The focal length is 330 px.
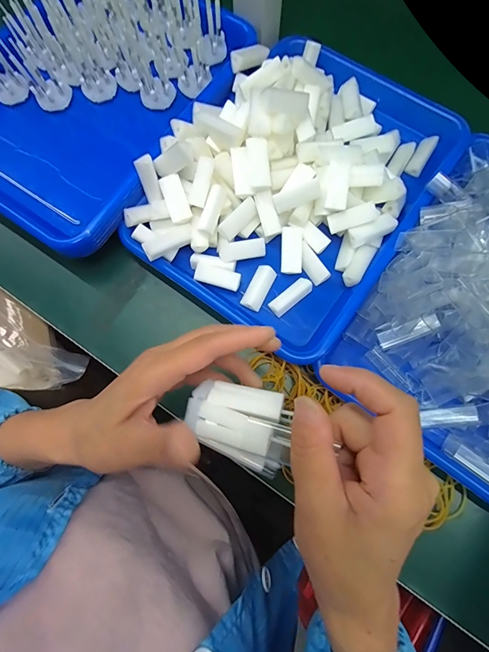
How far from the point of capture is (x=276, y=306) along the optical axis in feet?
1.091

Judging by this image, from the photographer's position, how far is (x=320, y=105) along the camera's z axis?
0.355 metres

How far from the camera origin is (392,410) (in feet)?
0.497

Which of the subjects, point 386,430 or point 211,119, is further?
point 211,119

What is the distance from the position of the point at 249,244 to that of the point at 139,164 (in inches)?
5.01

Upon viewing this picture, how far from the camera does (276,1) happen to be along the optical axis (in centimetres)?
36.5

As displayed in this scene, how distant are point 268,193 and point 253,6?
0.207 meters

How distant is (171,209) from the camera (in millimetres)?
335

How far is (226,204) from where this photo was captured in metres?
0.333

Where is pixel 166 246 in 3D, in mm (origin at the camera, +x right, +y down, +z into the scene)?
(-75, -77, 323)

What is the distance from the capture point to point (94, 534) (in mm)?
238

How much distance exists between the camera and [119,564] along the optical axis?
0.762ft

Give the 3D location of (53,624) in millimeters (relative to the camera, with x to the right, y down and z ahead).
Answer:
(-106, 166, 185)

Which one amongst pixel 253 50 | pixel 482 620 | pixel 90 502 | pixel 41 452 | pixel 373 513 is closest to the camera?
pixel 373 513

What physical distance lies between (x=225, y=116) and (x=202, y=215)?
0.101 metres

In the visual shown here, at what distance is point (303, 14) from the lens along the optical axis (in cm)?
59.6

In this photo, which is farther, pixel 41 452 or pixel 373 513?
pixel 41 452

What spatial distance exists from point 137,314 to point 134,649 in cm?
26.0

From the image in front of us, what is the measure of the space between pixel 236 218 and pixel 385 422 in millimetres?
248

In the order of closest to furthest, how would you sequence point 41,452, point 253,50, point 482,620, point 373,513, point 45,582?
point 373,513 < point 45,582 < point 41,452 < point 482,620 < point 253,50

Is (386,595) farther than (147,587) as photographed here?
No

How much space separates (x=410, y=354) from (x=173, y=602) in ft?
0.909

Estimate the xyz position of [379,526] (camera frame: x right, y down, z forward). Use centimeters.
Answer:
(6.0, 8.9, 14.7)
